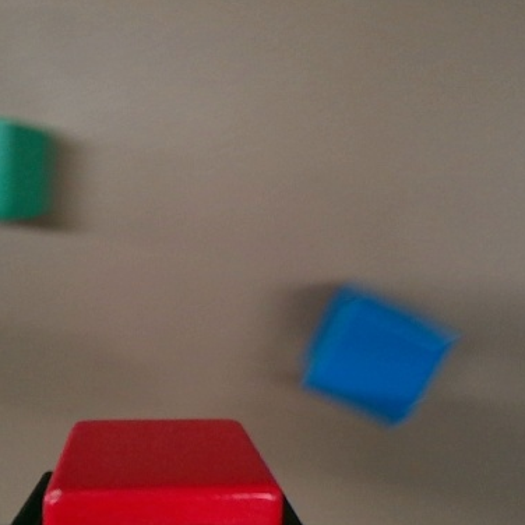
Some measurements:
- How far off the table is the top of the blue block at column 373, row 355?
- 2.0in
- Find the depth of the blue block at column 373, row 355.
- 9.9in
